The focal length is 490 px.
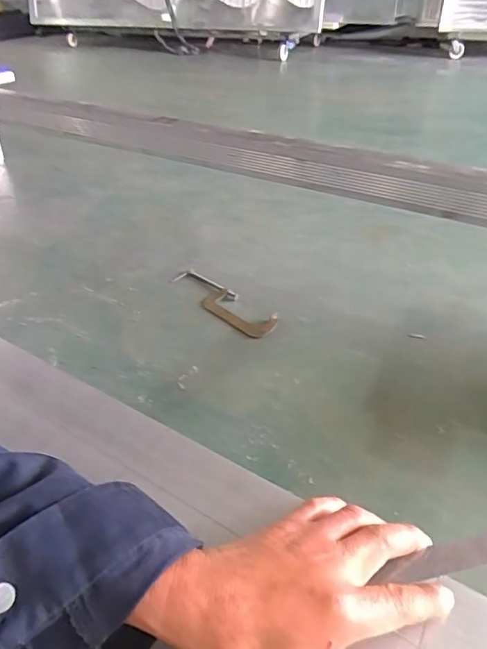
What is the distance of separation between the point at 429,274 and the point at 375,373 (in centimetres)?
49.2

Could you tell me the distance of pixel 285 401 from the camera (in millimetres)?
1154

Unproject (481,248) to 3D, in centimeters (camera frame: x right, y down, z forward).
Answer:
(76.9, -25.0, 161.3)

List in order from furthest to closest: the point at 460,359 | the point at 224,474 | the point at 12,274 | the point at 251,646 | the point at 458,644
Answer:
the point at 12,274
the point at 460,359
the point at 224,474
the point at 458,644
the point at 251,646

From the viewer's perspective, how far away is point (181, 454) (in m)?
0.41

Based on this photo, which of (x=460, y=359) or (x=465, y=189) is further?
(x=460, y=359)

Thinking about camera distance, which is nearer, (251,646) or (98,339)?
(251,646)

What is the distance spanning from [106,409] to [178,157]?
46.96 inches

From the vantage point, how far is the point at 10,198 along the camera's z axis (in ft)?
7.08

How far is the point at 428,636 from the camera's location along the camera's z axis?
310 mm

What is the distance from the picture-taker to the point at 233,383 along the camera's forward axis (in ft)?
3.94

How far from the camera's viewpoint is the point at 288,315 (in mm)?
1387

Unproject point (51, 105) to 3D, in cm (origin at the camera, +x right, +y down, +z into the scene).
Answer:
(-67.5, -77.1, 167.2)

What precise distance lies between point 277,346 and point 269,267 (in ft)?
1.29

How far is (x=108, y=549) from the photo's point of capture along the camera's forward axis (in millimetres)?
274

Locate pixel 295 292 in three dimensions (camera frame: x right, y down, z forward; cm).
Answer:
(16.0, -10.0, 151.9)

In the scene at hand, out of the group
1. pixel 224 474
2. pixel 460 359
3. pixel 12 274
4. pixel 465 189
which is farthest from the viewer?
pixel 12 274

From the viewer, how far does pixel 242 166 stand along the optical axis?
140.4cm

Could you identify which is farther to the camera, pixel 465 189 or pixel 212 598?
pixel 465 189

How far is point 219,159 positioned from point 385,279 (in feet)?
2.06

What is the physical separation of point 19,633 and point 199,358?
101.1 cm

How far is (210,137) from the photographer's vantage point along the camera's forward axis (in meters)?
1.39

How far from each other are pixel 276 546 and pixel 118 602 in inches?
3.72
